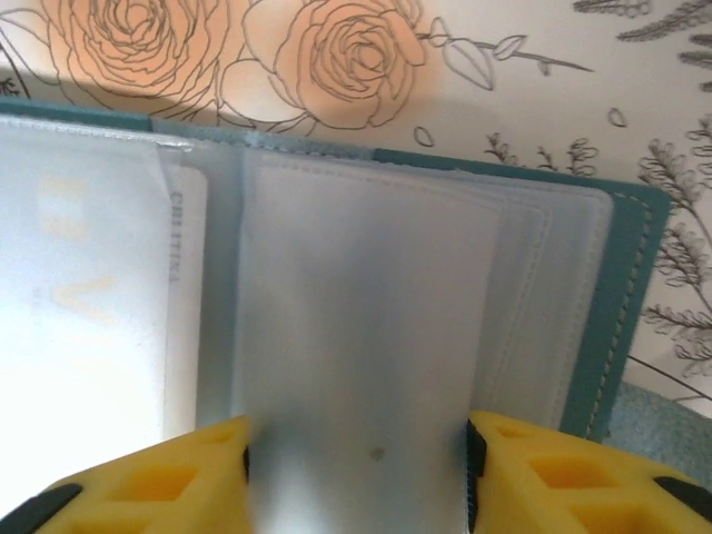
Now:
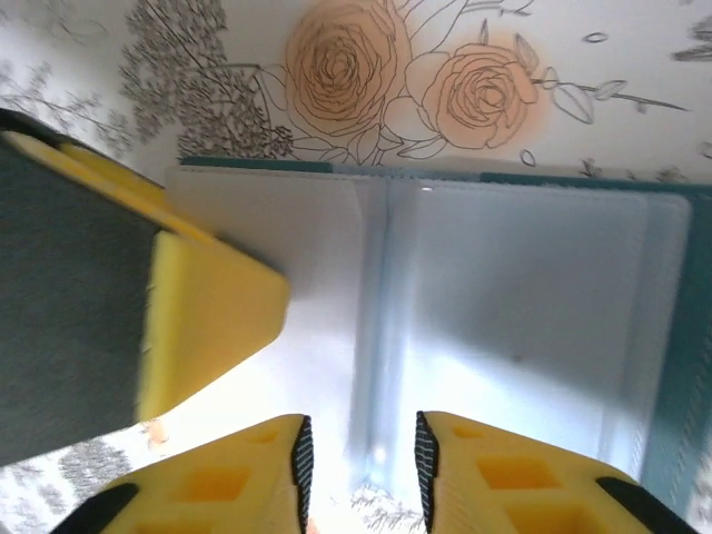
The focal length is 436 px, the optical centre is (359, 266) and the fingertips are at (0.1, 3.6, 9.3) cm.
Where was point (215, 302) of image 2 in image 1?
out of view
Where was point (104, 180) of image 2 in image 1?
out of view
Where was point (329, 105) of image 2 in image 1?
[132, 74]
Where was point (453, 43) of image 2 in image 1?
out of view
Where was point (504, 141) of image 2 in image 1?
[391, 117]
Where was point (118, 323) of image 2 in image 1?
out of view
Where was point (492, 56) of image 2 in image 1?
[362, 1]
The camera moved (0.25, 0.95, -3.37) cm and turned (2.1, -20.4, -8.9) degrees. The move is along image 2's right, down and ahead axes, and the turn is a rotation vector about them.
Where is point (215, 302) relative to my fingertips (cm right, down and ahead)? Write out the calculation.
Match in image 1: out of view, so can't triangulate
Estimated depth: about 8.5 cm
Right of the camera = (x - centre x) * depth / focal length = (215 - 359) * 8.5 / 436 = -2.8 cm
Down from the camera = (y - centre y) * depth / focal length = (302 - 266) * 8.5 / 436 = 0.7 cm
Offset = (right, down, depth) - fingertips = (-2.8, 0.7, 8.5) - (0.1, 3.6, 9.3) = (-2.9, -2.9, -0.8) cm
Would closing now pinch that exact spot? no
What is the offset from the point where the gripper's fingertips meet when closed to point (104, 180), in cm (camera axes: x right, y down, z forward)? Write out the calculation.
Match in image 1: out of view, so can't triangulate
Estimated depth: about 8.5 cm
Right of the camera = (x - centre x) * depth / focal length = (104 - 359) * 8.5 / 436 = -5.0 cm
Down from the camera = (y - centre y) * depth / focal length = (180 - 266) * 8.5 / 436 = -1.7 cm
Offset = (right, down, depth) - fingertips = (-5.0, -1.7, 8.5) - (0.1, 3.6, 9.3) = (-5.1, -5.3, -0.8) cm
Would closing now pinch that exact spot? no
